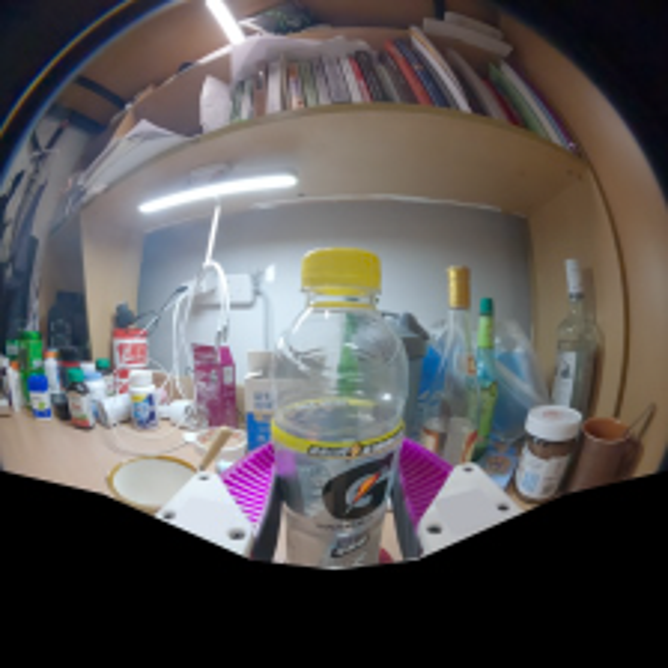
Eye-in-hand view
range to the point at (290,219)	617mm
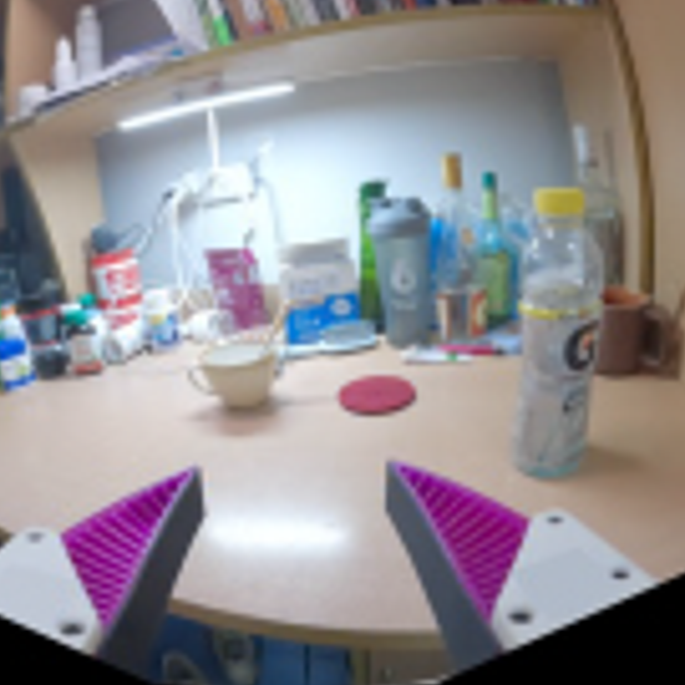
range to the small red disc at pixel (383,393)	540mm
